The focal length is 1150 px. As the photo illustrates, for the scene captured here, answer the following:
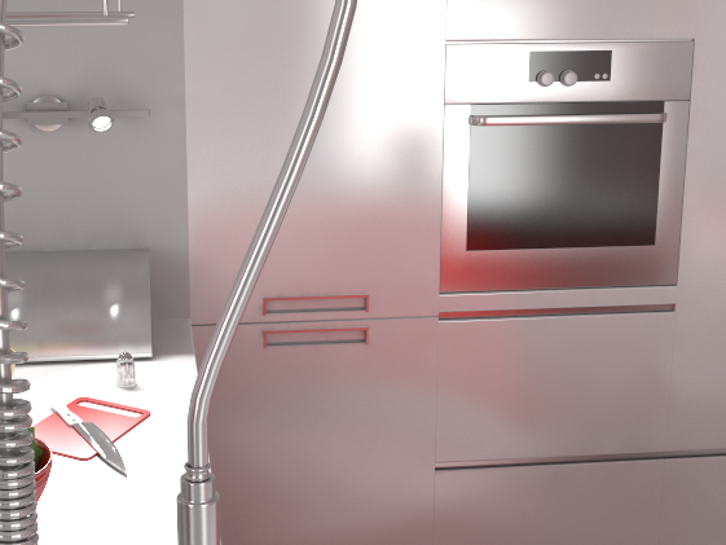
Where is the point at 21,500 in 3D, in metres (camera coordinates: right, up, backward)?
(-0.21, -0.14, -0.69)

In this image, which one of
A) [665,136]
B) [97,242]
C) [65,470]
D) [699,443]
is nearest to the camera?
[65,470]

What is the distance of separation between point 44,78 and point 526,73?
110 cm

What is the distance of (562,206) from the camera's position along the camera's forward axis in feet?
9.18

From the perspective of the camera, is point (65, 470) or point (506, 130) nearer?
point (65, 470)

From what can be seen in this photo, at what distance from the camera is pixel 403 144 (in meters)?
2.69

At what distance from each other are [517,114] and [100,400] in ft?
3.97

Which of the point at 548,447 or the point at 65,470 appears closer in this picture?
the point at 65,470

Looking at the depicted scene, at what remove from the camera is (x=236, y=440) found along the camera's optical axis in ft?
9.12

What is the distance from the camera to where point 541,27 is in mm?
2685

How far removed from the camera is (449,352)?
9.28 feet

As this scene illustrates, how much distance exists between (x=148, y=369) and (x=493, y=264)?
92 centimetres

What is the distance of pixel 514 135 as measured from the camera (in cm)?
273

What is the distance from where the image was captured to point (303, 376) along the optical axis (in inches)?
109

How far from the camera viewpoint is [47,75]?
2504 millimetres

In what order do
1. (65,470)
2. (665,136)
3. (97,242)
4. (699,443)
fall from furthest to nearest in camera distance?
(699,443)
(665,136)
(97,242)
(65,470)

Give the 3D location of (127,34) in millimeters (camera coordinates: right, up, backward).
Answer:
(-523, 530, -2515)

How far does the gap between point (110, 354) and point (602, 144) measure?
1.26m

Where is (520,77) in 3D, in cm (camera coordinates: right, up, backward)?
(37, 46, -271)

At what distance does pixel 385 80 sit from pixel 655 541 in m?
1.40

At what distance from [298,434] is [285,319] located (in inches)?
11.6

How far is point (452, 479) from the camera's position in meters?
2.91
